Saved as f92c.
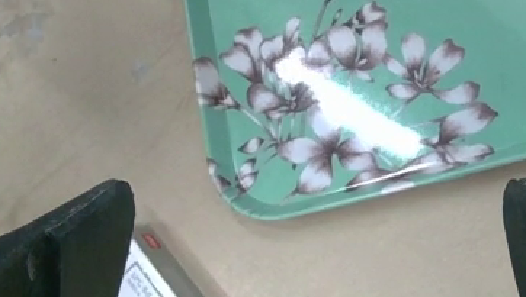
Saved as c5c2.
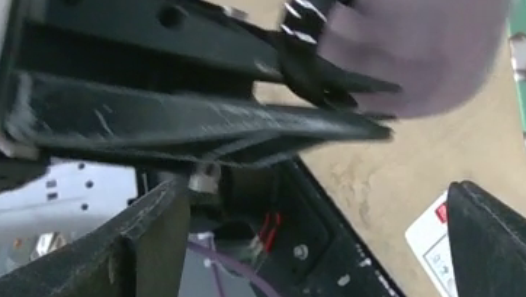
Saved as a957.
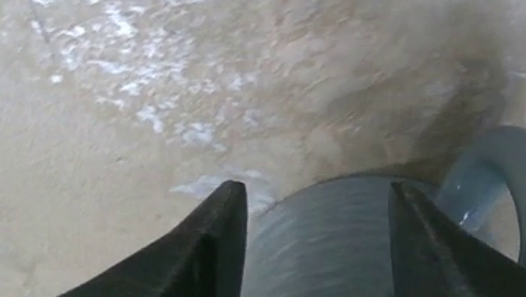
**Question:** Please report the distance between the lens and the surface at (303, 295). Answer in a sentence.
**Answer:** The surface at (303, 295) is at a depth of 159 mm.

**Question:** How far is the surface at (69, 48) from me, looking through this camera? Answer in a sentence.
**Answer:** In camera coordinates, the surface at (69, 48) has a depth of 175 mm.

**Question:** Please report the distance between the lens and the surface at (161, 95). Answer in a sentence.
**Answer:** The distance between the lens and the surface at (161, 95) is 182 mm.

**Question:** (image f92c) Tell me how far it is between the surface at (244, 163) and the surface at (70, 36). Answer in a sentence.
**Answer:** The distance separating the surface at (244, 163) and the surface at (70, 36) is roughly 188 mm.

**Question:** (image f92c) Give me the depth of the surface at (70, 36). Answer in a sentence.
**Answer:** Seen from the camera, the surface at (70, 36) lies at a depth of 501 mm.

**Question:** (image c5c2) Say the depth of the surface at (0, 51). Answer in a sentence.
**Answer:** Seen from the camera, the surface at (0, 51) lies at a depth of 213 mm.

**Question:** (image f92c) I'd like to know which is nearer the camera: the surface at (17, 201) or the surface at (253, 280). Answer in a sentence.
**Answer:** Of the surface at (17, 201) and the surface at (253, 280), the one in front from the camera's view is the surface at (253, 280).

